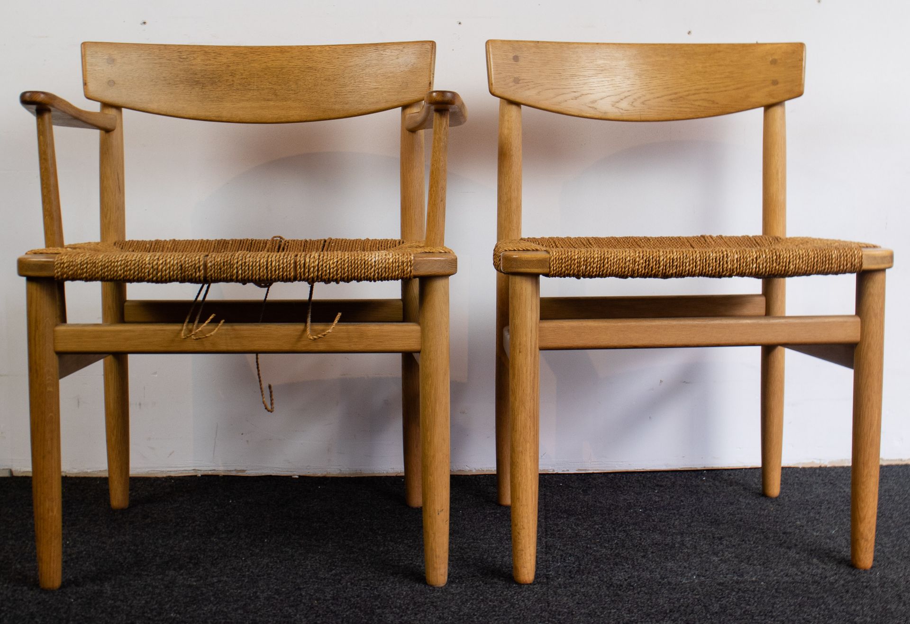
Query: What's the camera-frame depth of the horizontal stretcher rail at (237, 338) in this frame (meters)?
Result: 1.17
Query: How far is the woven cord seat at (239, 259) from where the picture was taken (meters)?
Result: 1.14
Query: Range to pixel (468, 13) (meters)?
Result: 1.61
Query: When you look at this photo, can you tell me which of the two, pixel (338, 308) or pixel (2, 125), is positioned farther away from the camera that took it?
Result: pixel (2, 125)
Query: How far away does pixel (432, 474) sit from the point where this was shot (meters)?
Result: 1.21
